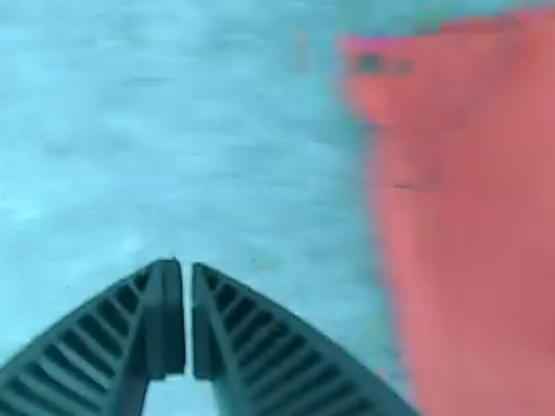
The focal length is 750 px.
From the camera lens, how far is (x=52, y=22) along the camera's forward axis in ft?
0.975

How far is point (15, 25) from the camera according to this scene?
29.8cm

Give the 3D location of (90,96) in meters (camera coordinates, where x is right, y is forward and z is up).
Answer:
(-0.076, 0.297, 0.045)

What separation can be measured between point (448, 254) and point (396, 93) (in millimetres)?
65

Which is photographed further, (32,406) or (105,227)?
(105,227)

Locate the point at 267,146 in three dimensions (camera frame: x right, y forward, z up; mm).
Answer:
(-4, 295, 24)

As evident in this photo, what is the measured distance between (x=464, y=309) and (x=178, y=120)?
132 millimetres

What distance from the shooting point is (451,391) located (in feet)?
0.959

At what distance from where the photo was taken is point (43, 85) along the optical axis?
0.297 metres

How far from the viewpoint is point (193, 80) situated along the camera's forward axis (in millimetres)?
296

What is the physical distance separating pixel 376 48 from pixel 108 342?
0.211 meters

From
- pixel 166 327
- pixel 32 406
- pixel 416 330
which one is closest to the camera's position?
pixel 32 406

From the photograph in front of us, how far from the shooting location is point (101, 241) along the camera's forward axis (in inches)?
11.66

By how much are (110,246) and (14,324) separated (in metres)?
0.049

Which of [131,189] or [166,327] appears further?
[131,189]

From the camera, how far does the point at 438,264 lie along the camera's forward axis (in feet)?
0.961

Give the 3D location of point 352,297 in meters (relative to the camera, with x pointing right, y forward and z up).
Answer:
(0.029, 0.294, -0.034)

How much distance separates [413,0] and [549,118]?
2.71 inches

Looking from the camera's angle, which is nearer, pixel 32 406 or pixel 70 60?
pixel 32 406

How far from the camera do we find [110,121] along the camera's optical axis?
0.297 m

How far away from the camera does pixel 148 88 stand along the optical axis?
0.296m

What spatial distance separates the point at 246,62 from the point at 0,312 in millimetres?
140

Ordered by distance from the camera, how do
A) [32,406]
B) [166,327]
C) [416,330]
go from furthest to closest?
[416,330] > [166,327] > [32,406]
